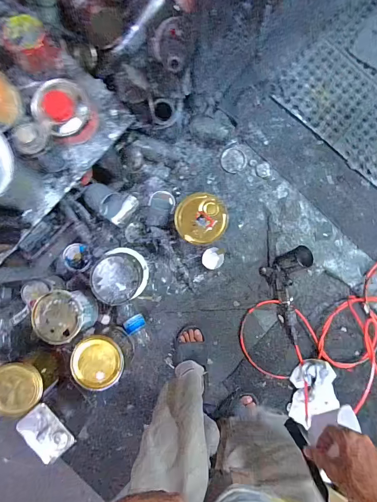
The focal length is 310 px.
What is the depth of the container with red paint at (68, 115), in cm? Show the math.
Endpoints: (39, 86), (90, 138)
True size ~ 13.8 cm
Apparent size = sqrt((90 - 39)**2 + (138 - 86)**2) = 73 px
Distance from the camera = focal length * true size / apparent size = 310 * 13.8 / 73 = 58.6 cm
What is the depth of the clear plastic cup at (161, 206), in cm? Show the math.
Endpoints: (161, 190), (161, 227)
True size ~ 13.4 cm
Apparent size = 227 - 190 = 37 px
Distance from the camera = focal length * true size / apparent size = 310 * 13.4 / 37 = 112.3 cm
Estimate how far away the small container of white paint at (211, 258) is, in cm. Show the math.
Endpoints: (201, 258), (224, 258)
True size ~ 8.4 cm
Apparent size = 224 - 201 = 23 px
Distance from the camera = focal length * true size / apparent size = 310 * 8.4 / 23 = 113.2 cm
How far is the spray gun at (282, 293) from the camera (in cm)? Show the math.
Endpoints: (263, 266), (295, 345)
True size ~ 30.3 cm
Apparent size = sqrt((295 - 263)**2 + (345 - 266)**2) = 85 px
Distance from the camera = focal length * true size / apparent size = 310 * 30.3 / 85 = 110.5 cm
